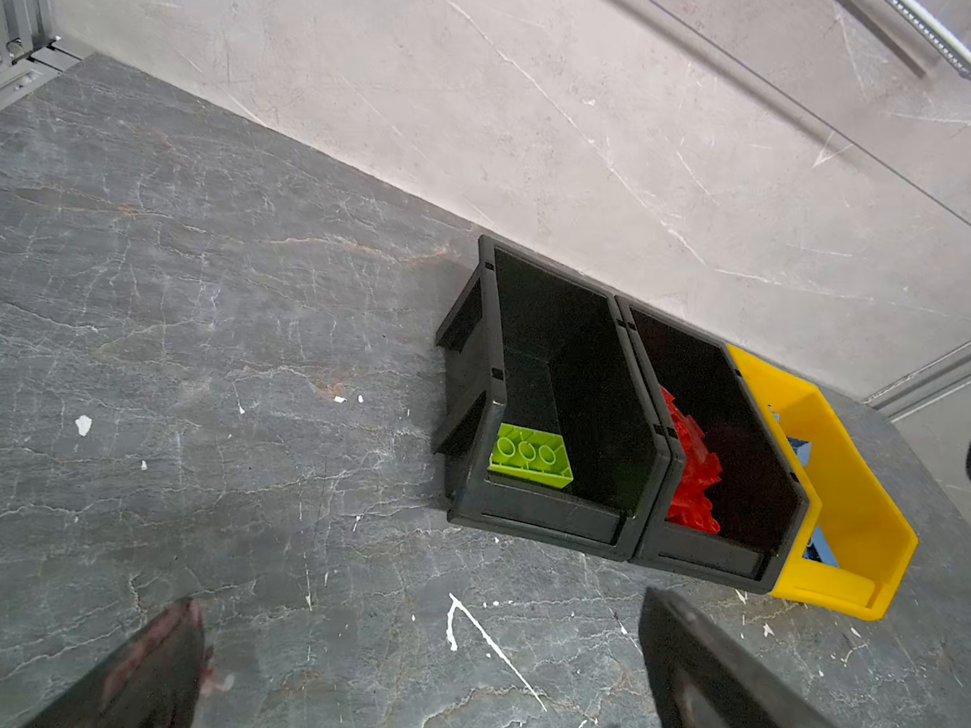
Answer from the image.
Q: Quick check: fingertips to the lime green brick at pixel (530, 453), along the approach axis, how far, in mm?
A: about 180 millimetres
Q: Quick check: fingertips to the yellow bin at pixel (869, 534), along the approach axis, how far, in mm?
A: about 196 millimetres
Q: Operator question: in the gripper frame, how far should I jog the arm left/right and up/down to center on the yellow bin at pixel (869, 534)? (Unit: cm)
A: 34.8 centimetres right, 17.7 centimetres down
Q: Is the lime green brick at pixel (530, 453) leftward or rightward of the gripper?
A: right
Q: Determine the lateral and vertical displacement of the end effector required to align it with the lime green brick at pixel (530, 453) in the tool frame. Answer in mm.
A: 69 millimetres right, 90 millimetres down
